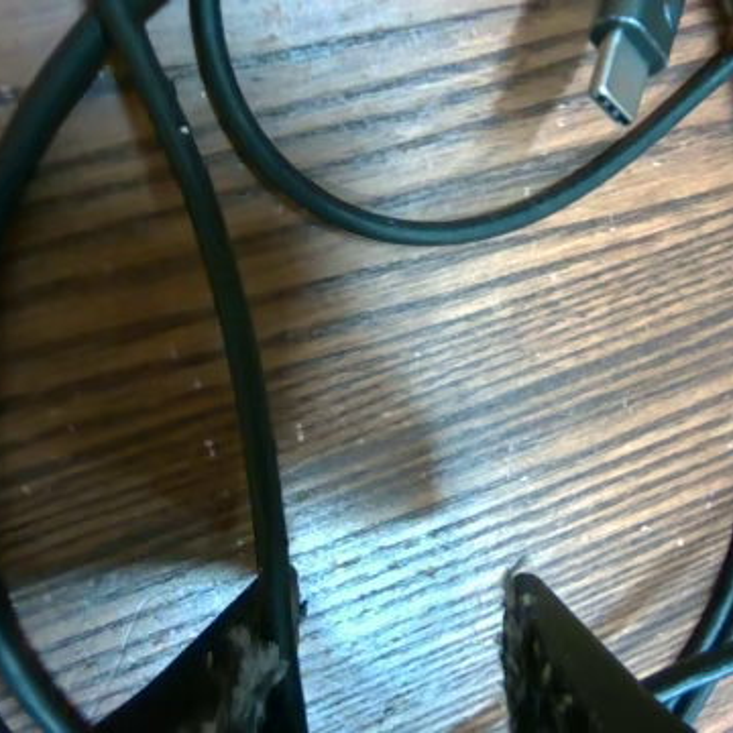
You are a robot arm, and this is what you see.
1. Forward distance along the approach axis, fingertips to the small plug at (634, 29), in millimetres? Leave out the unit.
13
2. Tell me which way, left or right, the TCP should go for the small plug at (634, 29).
right
